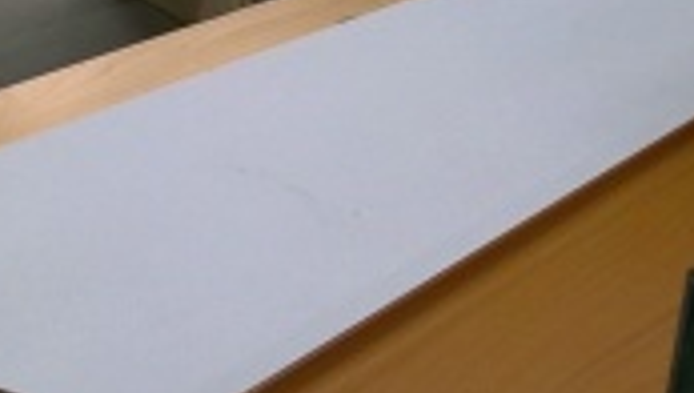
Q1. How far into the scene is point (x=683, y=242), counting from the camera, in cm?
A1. Estimated at 39.5 cm.

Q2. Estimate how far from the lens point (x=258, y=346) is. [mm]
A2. It's 327 mm away.

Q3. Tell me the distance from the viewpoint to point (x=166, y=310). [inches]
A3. It's 13.4 in away.

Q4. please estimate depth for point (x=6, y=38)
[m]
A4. Its depth is about 1.757 m.

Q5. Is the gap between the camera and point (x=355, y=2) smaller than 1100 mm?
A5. Yes

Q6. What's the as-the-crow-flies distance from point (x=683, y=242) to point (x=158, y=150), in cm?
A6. Roughly 24.6 cm in a straight line.

